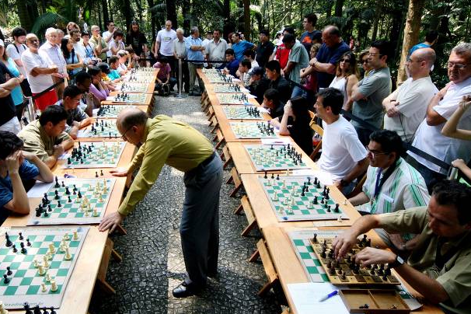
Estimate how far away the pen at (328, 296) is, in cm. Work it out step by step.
Opposite edges: (319, 300), (338, 291)
Real span parallel to the image plane ≈ 11.8 cm
Apparent span = √((338 - 319)² + (300 - 291)²) = 21 px
Focal length ≈ 330 px
Depth = focal length · real span / apparent span = 330 · 11.8 / 21 = 185.4 cm
